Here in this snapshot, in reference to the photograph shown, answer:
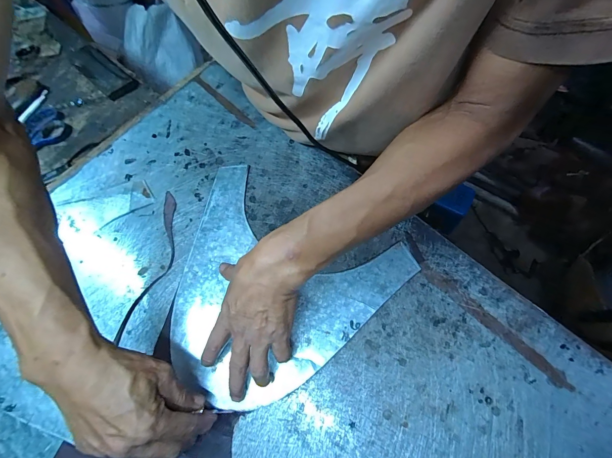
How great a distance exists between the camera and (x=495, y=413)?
0.319 meters

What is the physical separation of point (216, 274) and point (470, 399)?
1.082 feet

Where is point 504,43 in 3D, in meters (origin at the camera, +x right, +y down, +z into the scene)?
(0.128, -0.119, 0.197)

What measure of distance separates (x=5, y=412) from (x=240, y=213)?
0.346 metres

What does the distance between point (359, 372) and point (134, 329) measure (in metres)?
0.277

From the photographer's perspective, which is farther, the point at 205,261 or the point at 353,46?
the point at 205,261

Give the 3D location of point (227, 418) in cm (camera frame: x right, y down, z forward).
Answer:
(-8.6, 20.9, 32.7)

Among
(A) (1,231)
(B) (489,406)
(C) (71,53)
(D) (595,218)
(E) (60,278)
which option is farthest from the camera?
(D) (595,218)

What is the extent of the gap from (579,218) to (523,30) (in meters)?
1.617

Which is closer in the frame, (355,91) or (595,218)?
(355,91)

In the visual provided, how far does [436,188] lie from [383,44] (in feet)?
0.406

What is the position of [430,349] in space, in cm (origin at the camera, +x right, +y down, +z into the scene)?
(14.6, 14.1, 34.9)

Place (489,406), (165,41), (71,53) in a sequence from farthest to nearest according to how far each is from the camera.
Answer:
(165,41) → (71,53) → (489,406)

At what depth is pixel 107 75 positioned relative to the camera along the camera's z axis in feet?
1.820

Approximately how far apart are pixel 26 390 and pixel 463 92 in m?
0.546

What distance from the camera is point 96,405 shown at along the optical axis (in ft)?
0.769

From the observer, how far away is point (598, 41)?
17.6 centimetres

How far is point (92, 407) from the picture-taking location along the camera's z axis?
23.4 cm

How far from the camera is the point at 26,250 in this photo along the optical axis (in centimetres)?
23.9

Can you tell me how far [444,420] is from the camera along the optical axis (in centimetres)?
31.9

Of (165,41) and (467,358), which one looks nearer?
(467,358)

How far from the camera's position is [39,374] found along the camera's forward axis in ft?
0.757

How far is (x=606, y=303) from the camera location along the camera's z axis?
104.2cm
